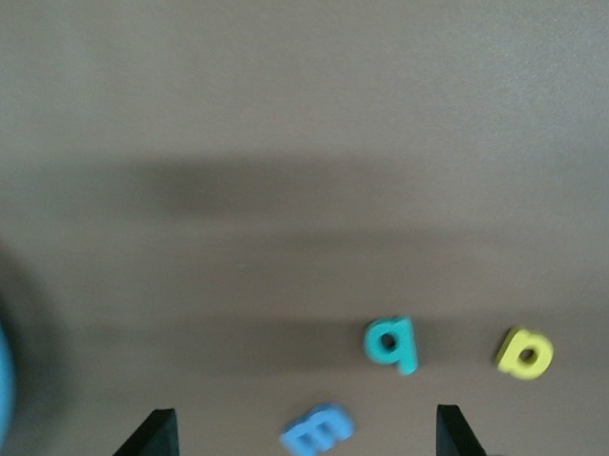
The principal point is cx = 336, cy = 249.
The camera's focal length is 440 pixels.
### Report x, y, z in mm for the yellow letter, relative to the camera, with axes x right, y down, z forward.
[97, 50, 231]

